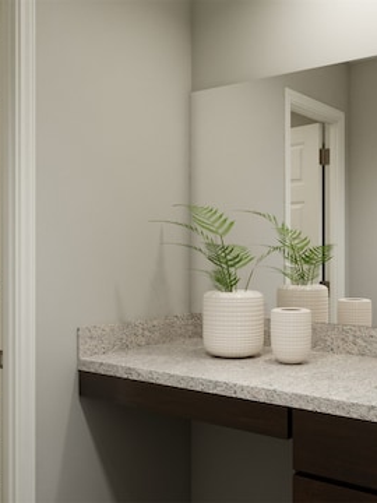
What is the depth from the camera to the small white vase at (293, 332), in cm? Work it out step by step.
Edge pixels: (291, 307), (291, 364)
Real span across the view ≈ 17.0 cm
Span in the image = 364 − 307 = 57 px
Focal length ≈ 620 px
Depth = focal length × real span ÷ span in the image = 620 × 17.0 ÷ 57 = 184.9 cm
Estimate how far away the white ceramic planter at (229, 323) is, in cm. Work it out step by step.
Edge pixels: (237, 289), (237, 358)
Real span across the view ≈ 21.6 cm
Span in the image = 358 − 289 = 69 px
Depth = focal length × real span ÷ span in the image = 620 × 21.6 ÷ 69 = 194.1 cm
